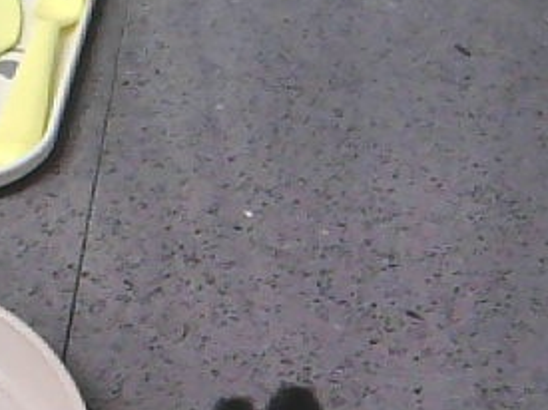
depth at point (106, 24) (inches):
19.8
distance from point (174, 10) to point (162, 349) (inches):
8.9
sensor-to-point (381, 349) distance (inches):
13.6
spatial distance point (381, 349) to point (106, 24) (inches):
9.7
point (162, 349) distance to camera (inches):
13.6
real distance point (16, 108) to point (188, 379) (inches):
6.5
